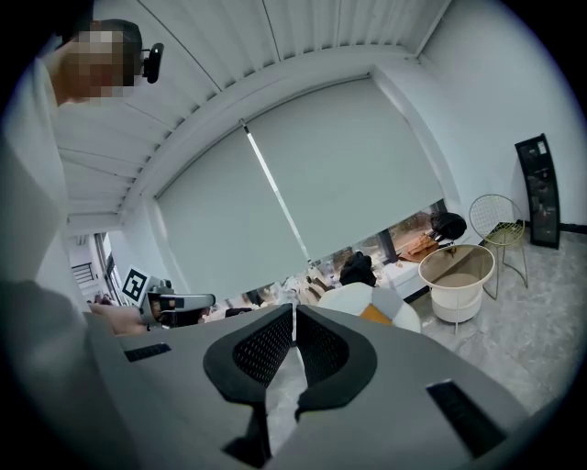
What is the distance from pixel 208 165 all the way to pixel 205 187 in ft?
0.872

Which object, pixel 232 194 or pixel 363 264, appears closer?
pixel 363 264

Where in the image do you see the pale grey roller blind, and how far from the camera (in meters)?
(303, 184), 1.268 meters

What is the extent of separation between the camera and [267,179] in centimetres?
129.9

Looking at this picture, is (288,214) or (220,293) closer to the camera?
(288,214)

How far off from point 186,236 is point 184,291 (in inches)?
29.58

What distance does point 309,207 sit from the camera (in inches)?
50.54

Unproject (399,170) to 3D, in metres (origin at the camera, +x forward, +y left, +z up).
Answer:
(1.141, -1.054, 0.667)

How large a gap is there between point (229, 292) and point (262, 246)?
2.394ft

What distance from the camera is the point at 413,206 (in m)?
1.160

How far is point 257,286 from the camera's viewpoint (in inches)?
56.14

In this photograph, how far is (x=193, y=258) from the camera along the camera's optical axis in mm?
1492

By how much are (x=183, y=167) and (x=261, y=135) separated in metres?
1.099

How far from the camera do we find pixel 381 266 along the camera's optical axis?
1.116 m

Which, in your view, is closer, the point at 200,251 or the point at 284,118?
the point at 284,118

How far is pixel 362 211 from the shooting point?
4.041 ft

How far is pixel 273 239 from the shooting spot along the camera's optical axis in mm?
1352

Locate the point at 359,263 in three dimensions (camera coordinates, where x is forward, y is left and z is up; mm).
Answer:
(1072, -527, -237)
